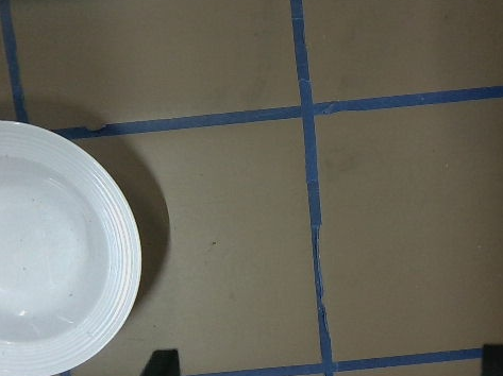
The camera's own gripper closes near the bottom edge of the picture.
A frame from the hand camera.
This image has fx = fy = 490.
To line the gripper up with the plate at pixel column 46, row 251, it needs to move 23.0 cm to the left.
The approach depth from the fingertips to the plate at pixel column 46, row 251 is about 27.6 cm.
